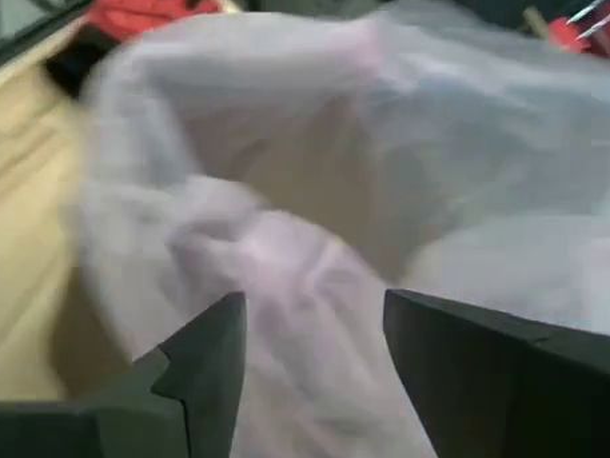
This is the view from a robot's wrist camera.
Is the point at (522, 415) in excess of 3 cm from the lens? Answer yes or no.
Yes.
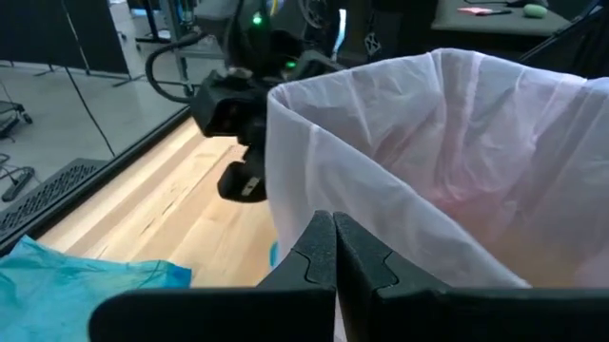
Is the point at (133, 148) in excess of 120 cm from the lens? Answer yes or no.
No.
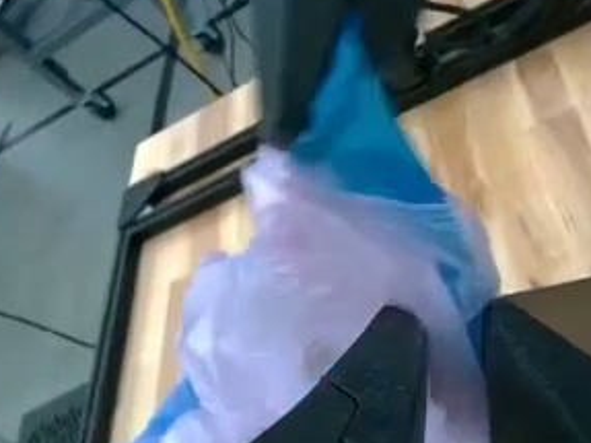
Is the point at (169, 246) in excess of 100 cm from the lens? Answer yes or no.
No.
